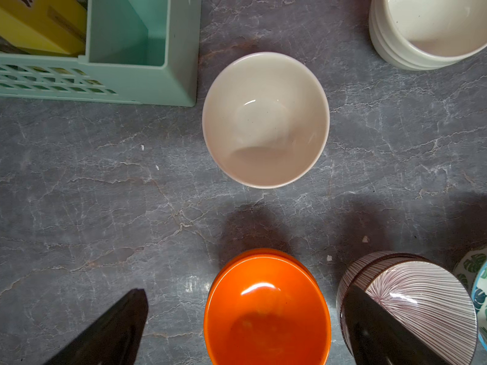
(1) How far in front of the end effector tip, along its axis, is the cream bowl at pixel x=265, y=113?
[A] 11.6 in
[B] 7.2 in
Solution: B
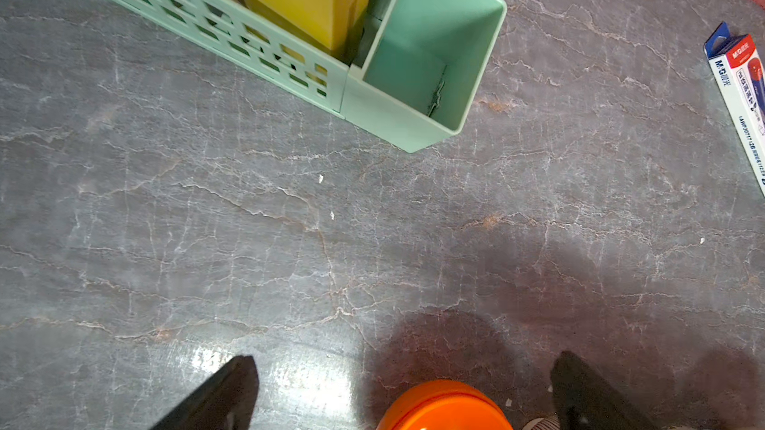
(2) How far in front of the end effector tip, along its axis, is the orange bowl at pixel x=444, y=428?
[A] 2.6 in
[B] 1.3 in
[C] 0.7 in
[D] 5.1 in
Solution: A
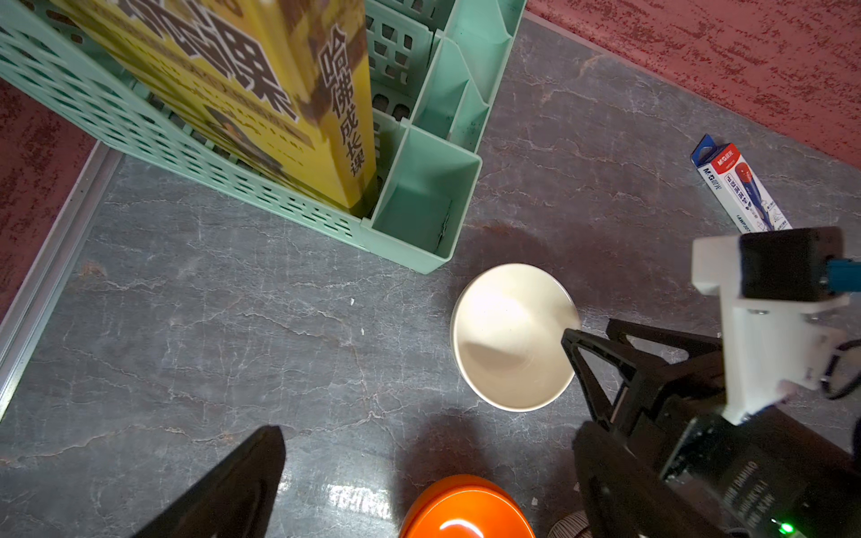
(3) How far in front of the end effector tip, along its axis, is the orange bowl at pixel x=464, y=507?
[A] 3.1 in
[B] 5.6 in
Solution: A
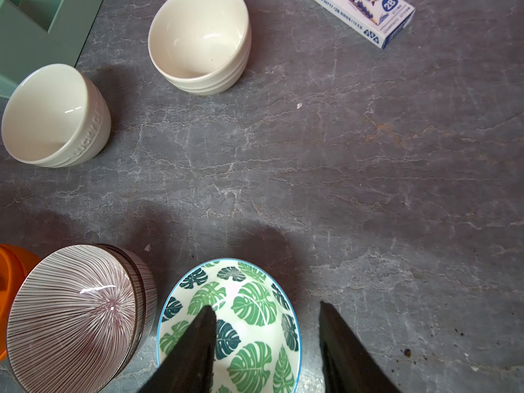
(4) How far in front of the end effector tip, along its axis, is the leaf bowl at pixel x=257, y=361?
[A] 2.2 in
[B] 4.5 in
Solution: A
